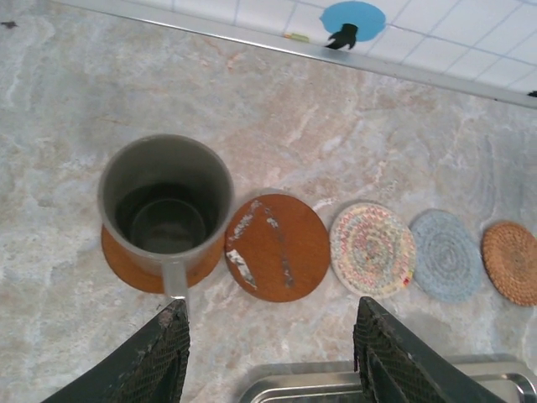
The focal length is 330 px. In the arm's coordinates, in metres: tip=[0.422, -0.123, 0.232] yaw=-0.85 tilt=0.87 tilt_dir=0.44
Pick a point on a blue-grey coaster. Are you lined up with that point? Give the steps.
Blue-grey coaster: at (446, 255)
Spot straight below the gripper: (197, 319)
Gap right in the image ≈ 0.285 m
Gap up in the image ≈ 0.068 m
Image right, in the arm's axes = (cos(yaw), sin(yaw)) = (cos(-0.85), sin(-0.85)) = (0.660, -0.751)
Image up, in the arm's axes = (-sin(yaw), cos(yaw)) = (0.751, 0.660)
Move = gap right × image right + gap up × image up = 0.285 × (0.660, -0.751) + 0.068 × (0.751, 0.660) = (0.239, -0.169) m
Goal = tip + move = (0.422, -0.123) + (0.239, -0.169) = (0.661, -0.292) m
Length of the move = √(0.239² + (-0.169)²) = 0.293 m
Lined up (within 0.02 m)? 0.293 ≥ 0.02, so no
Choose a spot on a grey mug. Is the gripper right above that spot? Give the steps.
Grey mug: at (166, 201)
Spot straight below the gripper: (197, 319)
Gap right in the image ≈ -0.036 m
Gap up in the image ≈ 0.103 m
Image right, in the arm's axes = (cos(yaw), sin(yaw)) = (cos(-0.85), sin(-0.85)) = (0.660, -0.751)
Image up, in the arm's axes = (-sin(yaw), cos(yaw)) = (0.751, 0.660)
Move = gap right × image right + gap up × image up = -0.036 × (0.660, -0.751) + 0.103 × (0.751, 0.660) = (0.054, 0.095) m
Goal = tip + move = (0.422, -0.123) + (0.054, 0.095) = (0.476, -0.028) m
Length of the move = √(0.054² + 0.095²) = 0.109 m
Lined up (within 0.02 m)? 0.109 ≥ 0.02, so no
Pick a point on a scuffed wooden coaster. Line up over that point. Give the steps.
Scuffed wooden coaster: at (276, 248)
Spot straight below the gripper: (197, 319)
Gap right in the image ≈ 0.072 m
Gap up in the image ≈ 0.067 m
Image right, in the arm's axes = (cos(yaw), sin(yaw)) = (cos(-0.85), sin(-0.85)) = (0.660, -0.751)
Image up, in the arm's axes = (-sin(yaw), cos(yaw)) = (0.751, 0.660)
Move = gap right × image right + gap up × image up = 0.072 × (0.660, -0.751) + 0.067 × (0.751, 0.660) = (0.098, -0.010) m
Goal = tip + move = (0.422, -0.123) + (0.098, -0.010) = (0.520, -0.133) m
Length of the move = √(0.098² + (-0.010)²) = 0.099 m
Lined up before moving (within 0.02 m)? 0.099 ≥ 0.02, so no
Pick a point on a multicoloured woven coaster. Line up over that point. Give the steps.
Multicoloured woven coaster: at (373, 248)
Spot straight below the gripper: (197, 319)
Gap right in the image ≈ 0.186 m
Gap up in the image ≈ 0.072 m
Image right, in the arm's axes = (cos(yaw), sin(yaw)) = (cos(-0.85), sin(-0.85)) = (0.660, -0.751)
Image up, in the arm's axes = (-sin(yaw), cos(yaw)) = (0.751, 0.660)
Move = gap right × image right + gap up × image up = 0.186 × (0.660, -0.751) + 0.072 × (0.751, 0.660) = (0.177, -0.092) m
Goal = tip + move = (0.422, -0.123) + (0.177, -0.092) = (0.599, -0.215) m
Length of the move = √(0.177² + (-0.092)²) = 0.199 m
Lined up before moving (within 0.02 m)? 0.199 ≥ 0.02, so no
